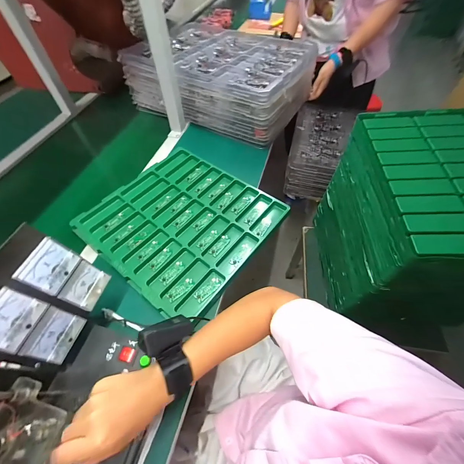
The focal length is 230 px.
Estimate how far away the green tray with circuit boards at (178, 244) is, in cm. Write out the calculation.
Edges: (241, 179), (136, 291)
Real span ≈ 37.3 cm
Apparent span = √((241 − 136)² + (291 − 179)²) = 154 px
Distance from the camera = focal length × real span ÷ apparent span = 230 × 37.3 ÷ 154 = 55.7 cm
